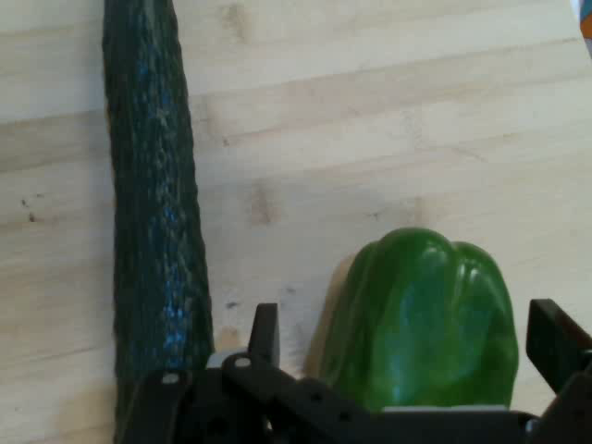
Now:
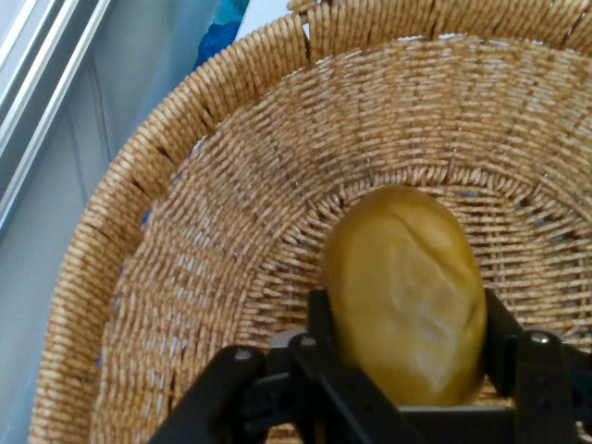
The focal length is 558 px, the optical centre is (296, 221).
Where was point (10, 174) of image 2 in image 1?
out of view
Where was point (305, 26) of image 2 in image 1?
out of view
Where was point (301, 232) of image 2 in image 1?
out of view
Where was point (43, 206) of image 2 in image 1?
out of view
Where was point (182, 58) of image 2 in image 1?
out of view
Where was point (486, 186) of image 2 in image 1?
out of view
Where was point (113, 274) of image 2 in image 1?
out of view
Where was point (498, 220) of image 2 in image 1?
out of view
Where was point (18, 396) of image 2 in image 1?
out of view
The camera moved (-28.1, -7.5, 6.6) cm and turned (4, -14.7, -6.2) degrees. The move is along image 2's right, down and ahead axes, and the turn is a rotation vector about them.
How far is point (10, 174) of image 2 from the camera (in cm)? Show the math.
In image 1: out of view, so can't triangulate
Depth by eye ≈ 33.6 cm
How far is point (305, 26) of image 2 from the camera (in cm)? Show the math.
In image 1: out of view, so can't triangulate
Depth by eye ≈ 20.3 cm
